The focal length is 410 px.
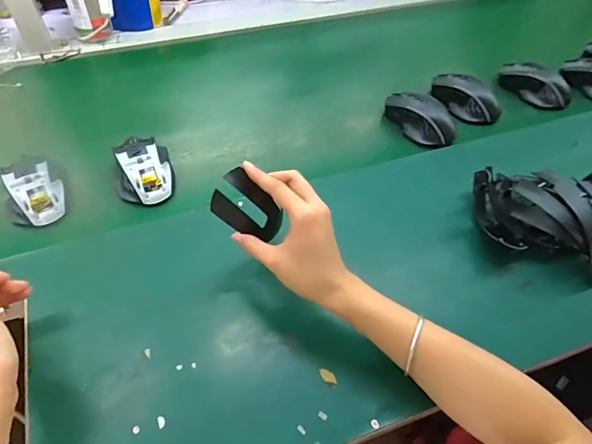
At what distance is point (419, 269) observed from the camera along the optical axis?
2.014ft

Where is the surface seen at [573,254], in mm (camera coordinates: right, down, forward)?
(316, 37, 489)

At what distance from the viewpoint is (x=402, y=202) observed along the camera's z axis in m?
0.65

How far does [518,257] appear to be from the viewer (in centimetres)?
50.4

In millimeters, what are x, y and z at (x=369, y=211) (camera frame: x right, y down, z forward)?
(123, -18, 698)

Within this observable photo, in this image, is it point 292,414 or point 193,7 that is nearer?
point 292,414

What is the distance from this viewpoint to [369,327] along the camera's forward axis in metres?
0.38

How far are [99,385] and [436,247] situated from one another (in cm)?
45.5

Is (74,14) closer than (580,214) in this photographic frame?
No

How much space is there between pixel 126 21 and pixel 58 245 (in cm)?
47.2

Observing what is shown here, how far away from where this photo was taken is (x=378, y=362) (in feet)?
1.37

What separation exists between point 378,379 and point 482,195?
269mm

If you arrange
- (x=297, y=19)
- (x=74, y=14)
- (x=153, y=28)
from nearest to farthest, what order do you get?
(x=74, y=14) → (x=153, y=28) → (x=297, y=19)

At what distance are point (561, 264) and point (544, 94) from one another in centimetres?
33.6

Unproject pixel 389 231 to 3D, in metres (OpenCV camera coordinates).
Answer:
(0.149, 0.015, 0.664)

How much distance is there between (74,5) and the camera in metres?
0.66

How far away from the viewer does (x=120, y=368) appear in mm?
391

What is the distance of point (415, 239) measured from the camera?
62.3 centimetres

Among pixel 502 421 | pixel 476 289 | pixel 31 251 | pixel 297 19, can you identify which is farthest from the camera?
pixel 297 19

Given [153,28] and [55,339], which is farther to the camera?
[153,28]

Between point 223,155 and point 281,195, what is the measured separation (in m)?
0.22

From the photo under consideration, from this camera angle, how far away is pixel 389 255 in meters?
0.66

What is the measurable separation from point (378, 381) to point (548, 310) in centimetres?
23.1
